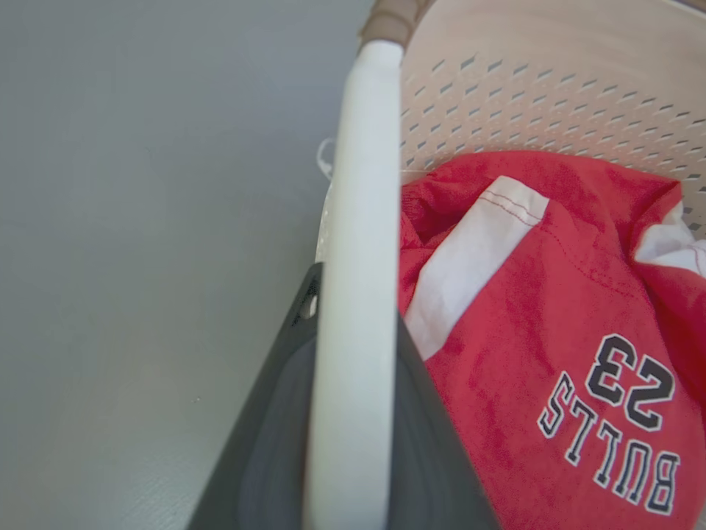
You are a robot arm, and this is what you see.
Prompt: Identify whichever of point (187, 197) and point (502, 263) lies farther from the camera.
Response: point (187, 197)

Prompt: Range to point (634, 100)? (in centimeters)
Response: 15.8 centimeters

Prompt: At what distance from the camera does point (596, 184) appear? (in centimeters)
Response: 17.6 centimeters

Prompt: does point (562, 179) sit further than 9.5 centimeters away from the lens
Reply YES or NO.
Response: YES

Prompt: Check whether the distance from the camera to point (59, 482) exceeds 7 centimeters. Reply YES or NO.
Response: YES

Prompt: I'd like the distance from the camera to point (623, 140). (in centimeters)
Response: 17.6 centimeters

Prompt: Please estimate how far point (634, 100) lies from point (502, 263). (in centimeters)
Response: 9.4 centimeters

